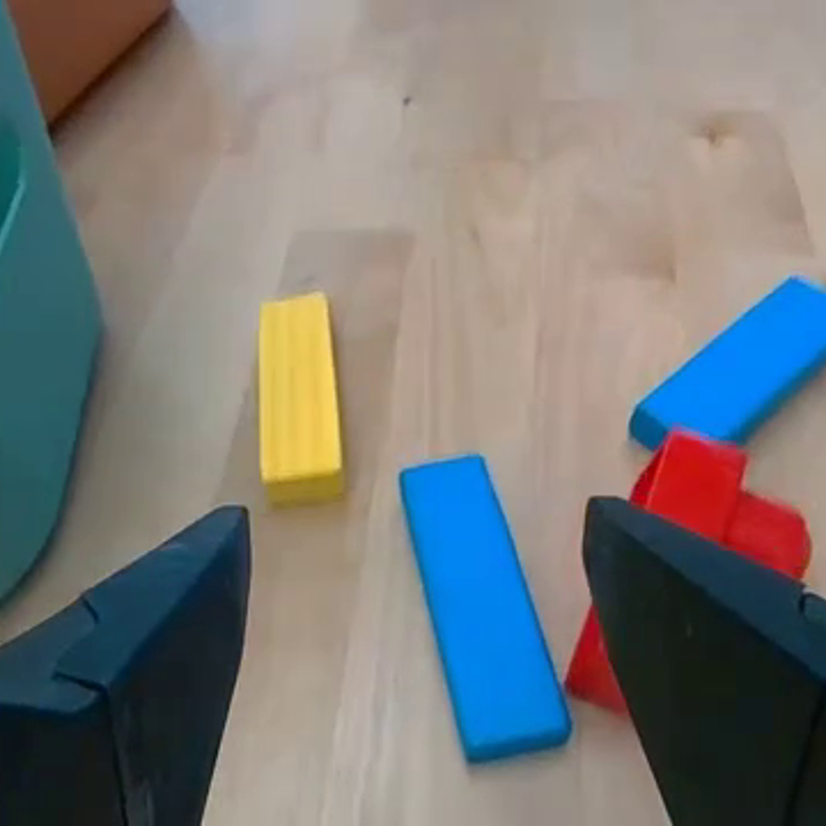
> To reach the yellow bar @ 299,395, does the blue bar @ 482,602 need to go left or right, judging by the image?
Left.
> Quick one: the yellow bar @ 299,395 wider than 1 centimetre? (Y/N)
Y.
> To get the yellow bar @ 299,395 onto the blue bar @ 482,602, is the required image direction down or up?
Down.
